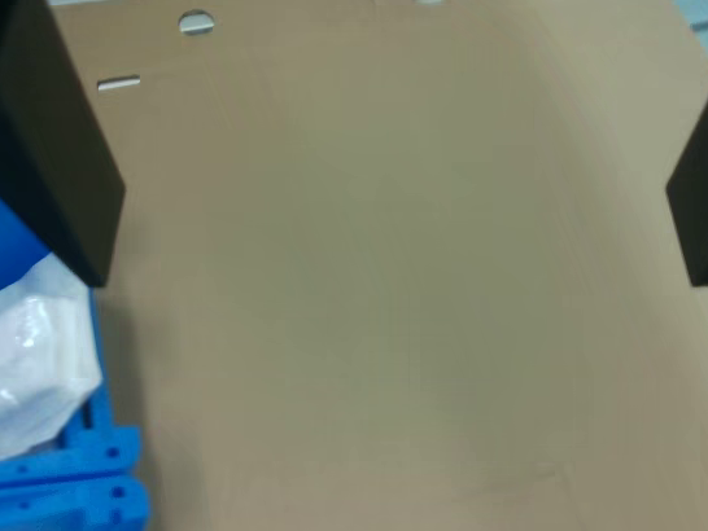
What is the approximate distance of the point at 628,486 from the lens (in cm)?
42.3

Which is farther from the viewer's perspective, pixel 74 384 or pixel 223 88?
pixel 223 88

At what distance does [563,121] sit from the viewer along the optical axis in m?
0.55

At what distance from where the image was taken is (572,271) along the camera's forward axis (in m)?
0.49

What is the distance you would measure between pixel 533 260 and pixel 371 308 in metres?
0.11

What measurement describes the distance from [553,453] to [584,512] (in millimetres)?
33

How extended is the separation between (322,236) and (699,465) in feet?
0.81

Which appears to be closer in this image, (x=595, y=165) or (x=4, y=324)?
(x=4, y=324)

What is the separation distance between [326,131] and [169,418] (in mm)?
215

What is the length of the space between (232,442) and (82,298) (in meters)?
0.11

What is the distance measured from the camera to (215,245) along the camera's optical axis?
480 millimetres

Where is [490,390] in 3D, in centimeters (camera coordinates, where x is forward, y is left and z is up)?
(44.5, -7.6, -7.0)

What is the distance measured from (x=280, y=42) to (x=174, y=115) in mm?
97

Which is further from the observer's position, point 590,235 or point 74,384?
point 590,235

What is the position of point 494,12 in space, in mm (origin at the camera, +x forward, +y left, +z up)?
(597, -104, 188)

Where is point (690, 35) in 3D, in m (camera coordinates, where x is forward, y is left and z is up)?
(0.601, -0.252, 0.173)

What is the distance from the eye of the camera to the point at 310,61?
1.835ft

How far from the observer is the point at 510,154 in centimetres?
53.2

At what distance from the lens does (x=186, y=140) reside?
51.7 cm

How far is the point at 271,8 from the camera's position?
1.907 ft

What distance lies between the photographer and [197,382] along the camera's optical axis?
43.5cm
